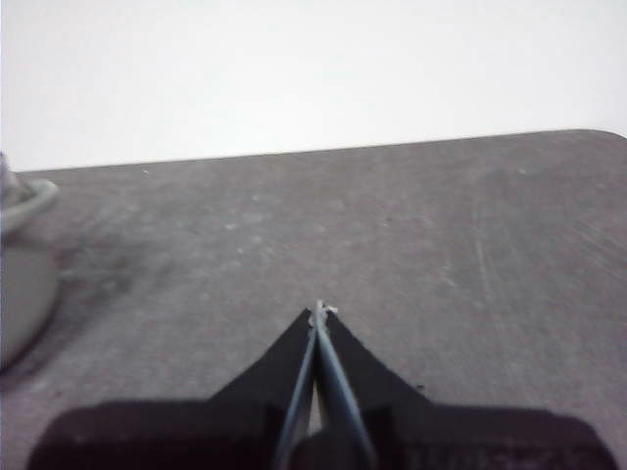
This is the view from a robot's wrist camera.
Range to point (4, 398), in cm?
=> About 31.2 cm
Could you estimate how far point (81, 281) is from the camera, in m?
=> About 0.444 m
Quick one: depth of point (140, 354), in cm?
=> About 34.1 cm
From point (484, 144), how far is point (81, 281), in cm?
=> About 59.8 cm
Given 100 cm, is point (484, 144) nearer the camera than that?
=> Yes
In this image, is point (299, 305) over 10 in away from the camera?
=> Yes
